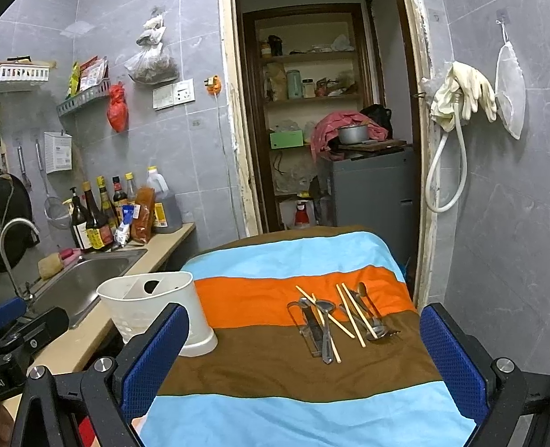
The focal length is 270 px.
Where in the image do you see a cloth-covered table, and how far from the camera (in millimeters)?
[300,417], 264 millimeters

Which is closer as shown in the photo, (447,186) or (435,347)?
(435,347)

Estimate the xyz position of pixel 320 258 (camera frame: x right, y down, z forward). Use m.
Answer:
(0.107, 0.082, 0.634)

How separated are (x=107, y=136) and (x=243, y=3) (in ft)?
5.615

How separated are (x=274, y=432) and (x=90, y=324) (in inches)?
18.84

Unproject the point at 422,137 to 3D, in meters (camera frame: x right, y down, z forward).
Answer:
(0.569, -0.339, 0.918)

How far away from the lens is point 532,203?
48.7 cm

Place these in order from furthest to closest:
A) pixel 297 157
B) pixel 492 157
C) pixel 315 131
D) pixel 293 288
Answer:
pixel 297 157 > pixel 315 131 > pixel 492 157 > pixel 293 288

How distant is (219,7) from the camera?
771 mm

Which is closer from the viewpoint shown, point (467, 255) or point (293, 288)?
point (293, 288)

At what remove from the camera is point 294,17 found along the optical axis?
70.60 inches

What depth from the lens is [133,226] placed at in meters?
0.933

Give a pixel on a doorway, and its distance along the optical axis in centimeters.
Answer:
[322, 105], 211.5 centimeters

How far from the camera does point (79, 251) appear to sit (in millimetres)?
899

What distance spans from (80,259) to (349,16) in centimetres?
244.6

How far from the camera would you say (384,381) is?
11.46 inches

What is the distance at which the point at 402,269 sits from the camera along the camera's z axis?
1384 millimetres

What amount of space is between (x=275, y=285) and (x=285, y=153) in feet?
6.013

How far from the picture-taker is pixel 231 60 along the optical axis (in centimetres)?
85.3
